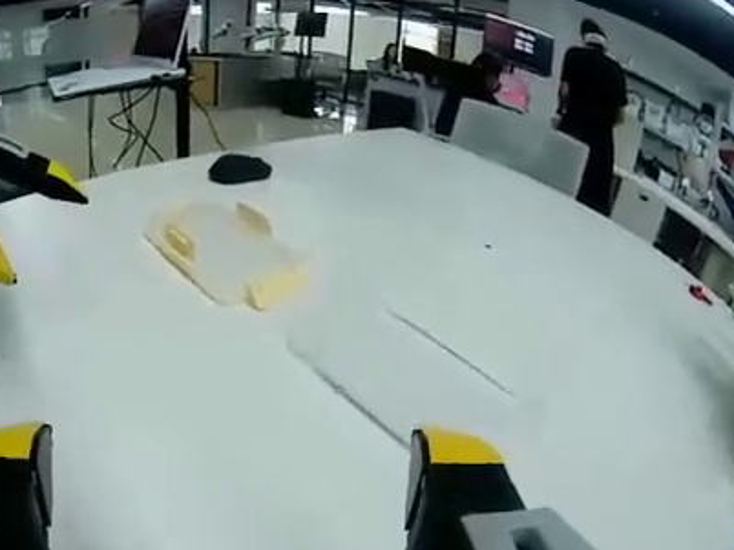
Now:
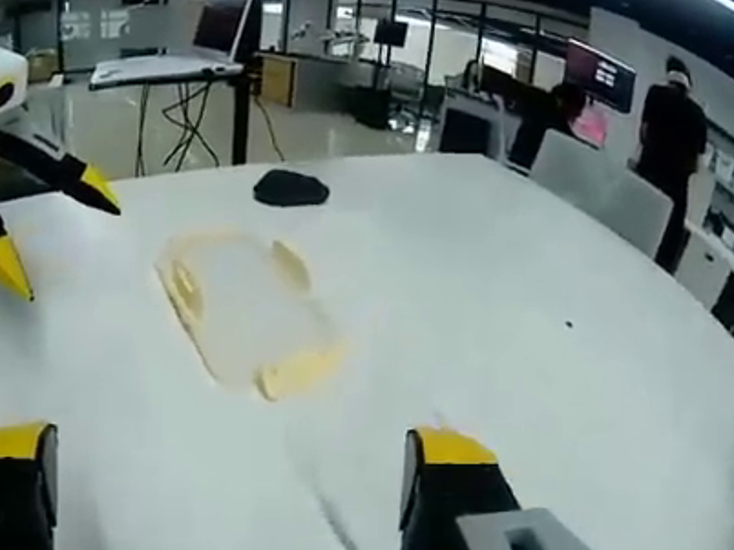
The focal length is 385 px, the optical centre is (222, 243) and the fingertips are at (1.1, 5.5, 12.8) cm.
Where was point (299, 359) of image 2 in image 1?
[275, 280]
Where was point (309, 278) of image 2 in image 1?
[270, 227]
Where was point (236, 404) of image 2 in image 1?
[236, 315]
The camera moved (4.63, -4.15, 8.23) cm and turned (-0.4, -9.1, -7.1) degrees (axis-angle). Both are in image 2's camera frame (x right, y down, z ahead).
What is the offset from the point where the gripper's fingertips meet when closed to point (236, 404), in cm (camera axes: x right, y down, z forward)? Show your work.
In image 1: (236, 315)
Lens distortion: too large to triangulate
Estimated depth ~ 23.3 cm
Right of the camera ~ 0.9 cm
Down from the camera ~ 10.4 cm
From the fingertips = (right, down, depth) - fingertips = (0.9, 10.4, 23.3) - (1.1, 5.5, 12.8) = (-0.2, 4.9, 10.5) cm
Between the fingers? no
